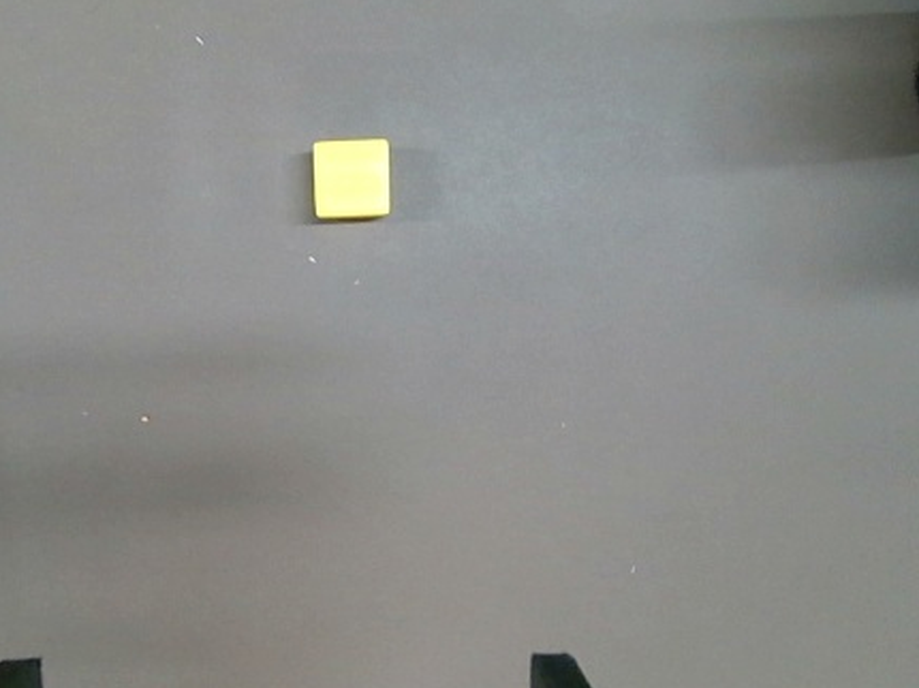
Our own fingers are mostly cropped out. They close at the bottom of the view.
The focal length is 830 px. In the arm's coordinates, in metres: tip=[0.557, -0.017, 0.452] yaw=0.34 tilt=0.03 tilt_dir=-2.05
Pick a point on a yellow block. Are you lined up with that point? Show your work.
Yellow block: pixel (349, 165)
Spot straight below the gripper: (333, 369)
Error right in the picture ≈ 0.012 m
Error up in the picture ≈ 0.143 m
Picture right, in the arm's axes = (cos(yaw), sin(yaw)) = (cos(0.34), sin(0.34)) = (0.943, 0.333)
Picture up, in the arm's axes = (-sin(yaw), cos(yaw)) = (-0.333, 0.943)
Move = error right × picture right + error up × picture up = 0.012 × (0.943, 0.333) + 0.143 × (-0.333, 0.943) = (-0.036, 0.139) m
New position = tip + move = (0.557, -0.017) + (-0.036, 0.139) = (0.521, 0.122) m
Distance to move = √((-0.036)² + 0.139²) = 0.144 m
Lined up (within 0.02 m)? 0.144 ≥ 0.02, so no
